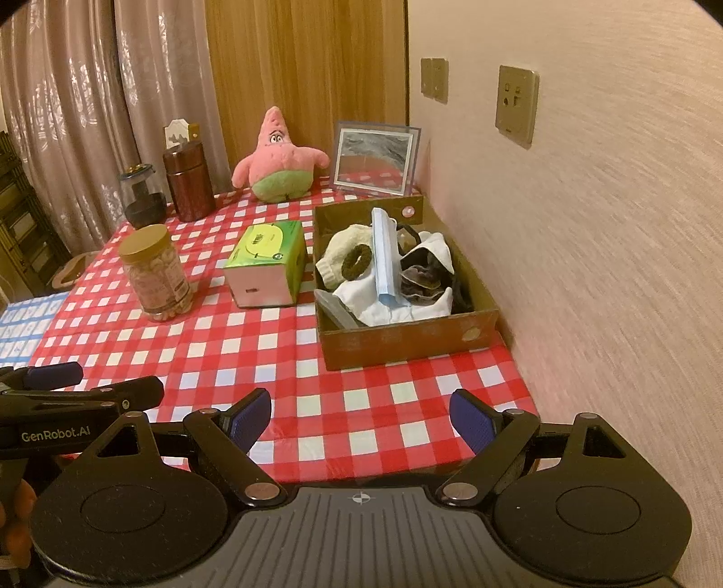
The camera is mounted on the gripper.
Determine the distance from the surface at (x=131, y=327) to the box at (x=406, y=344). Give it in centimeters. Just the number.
47.2
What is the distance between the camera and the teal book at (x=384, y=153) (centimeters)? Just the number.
not visible
